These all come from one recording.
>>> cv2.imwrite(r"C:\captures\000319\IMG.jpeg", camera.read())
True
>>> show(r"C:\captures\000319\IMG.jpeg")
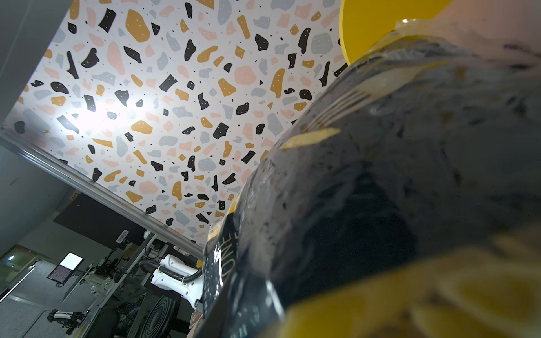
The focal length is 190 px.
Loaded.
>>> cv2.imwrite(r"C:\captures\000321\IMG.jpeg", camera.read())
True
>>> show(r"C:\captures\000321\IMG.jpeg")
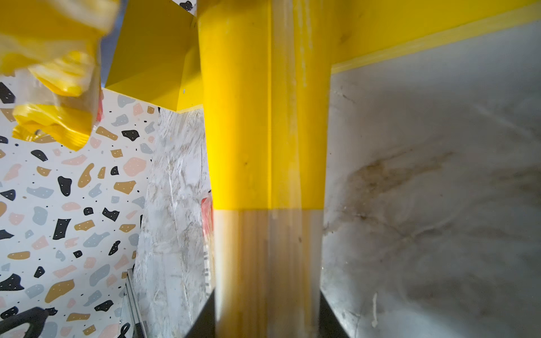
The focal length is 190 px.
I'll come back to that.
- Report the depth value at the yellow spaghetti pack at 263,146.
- Estimated at 67 mm.
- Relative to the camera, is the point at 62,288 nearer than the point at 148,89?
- No.
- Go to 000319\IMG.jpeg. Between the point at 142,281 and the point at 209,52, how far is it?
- Around 562 mm.
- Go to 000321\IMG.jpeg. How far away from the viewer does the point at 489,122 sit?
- Approximately 90 mm.
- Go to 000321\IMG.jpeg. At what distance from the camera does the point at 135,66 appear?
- 353 mm.
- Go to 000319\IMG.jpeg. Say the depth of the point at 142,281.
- Roughly 427 mm from the viewpoint.
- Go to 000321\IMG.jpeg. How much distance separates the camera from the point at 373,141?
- Maybe 126 mm.
